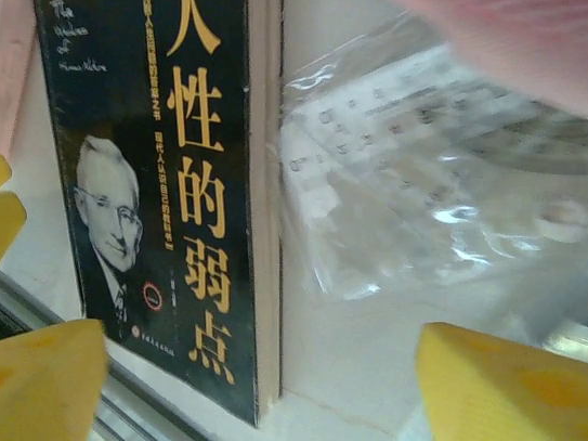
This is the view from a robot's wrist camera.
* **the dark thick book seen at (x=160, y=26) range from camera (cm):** 16.8
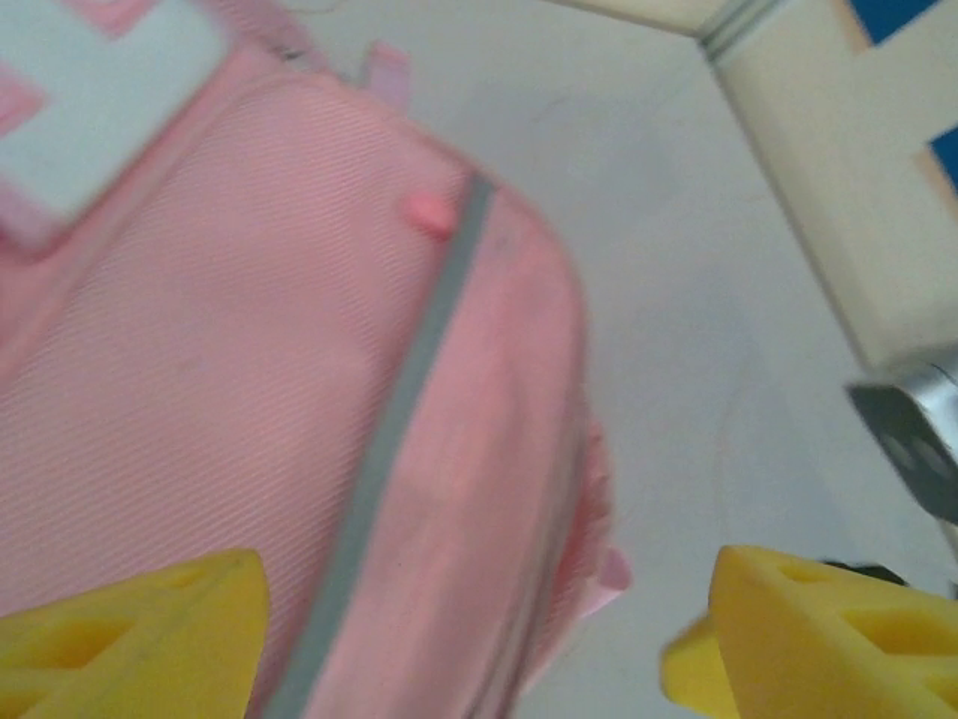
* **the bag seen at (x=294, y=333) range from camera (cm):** 18.6
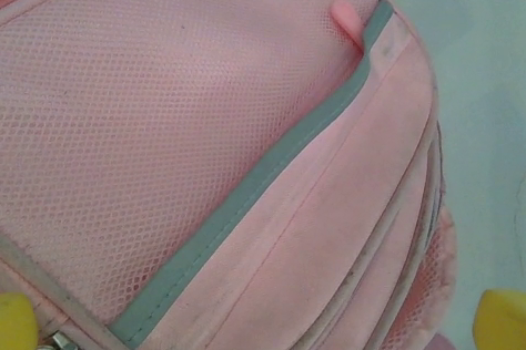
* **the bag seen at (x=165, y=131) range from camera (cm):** 14.9
